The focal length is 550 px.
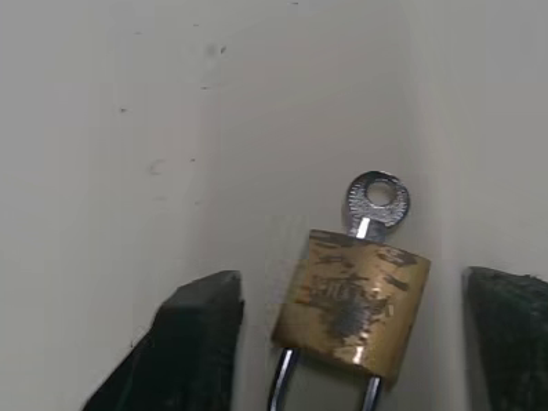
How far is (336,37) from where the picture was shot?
132 millimetres

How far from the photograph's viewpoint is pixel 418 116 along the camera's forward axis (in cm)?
11.9

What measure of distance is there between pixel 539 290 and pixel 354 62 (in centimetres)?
6.7

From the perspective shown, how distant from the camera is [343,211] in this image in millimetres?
113

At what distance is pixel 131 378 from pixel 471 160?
7.9 cm

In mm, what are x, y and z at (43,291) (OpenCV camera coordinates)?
(-50, 19, 119)

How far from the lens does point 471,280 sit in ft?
0.33

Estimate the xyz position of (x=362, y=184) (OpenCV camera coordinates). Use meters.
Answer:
(0.018, -0.004, 0.108)

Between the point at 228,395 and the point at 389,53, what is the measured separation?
0.275 feet

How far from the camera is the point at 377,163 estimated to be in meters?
0.12

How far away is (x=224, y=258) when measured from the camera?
114 millimetres

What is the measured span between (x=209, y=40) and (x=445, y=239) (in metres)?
0.08

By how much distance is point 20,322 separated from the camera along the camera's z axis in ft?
0.38

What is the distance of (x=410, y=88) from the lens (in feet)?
0.40

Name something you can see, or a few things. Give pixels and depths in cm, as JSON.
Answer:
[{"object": "brass padlock", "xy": [351, 308], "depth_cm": 9.1}, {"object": "key", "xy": [373, 203], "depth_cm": 10.7}]

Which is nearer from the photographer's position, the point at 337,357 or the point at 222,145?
the point at 337,357

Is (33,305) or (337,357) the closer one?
(337,357)
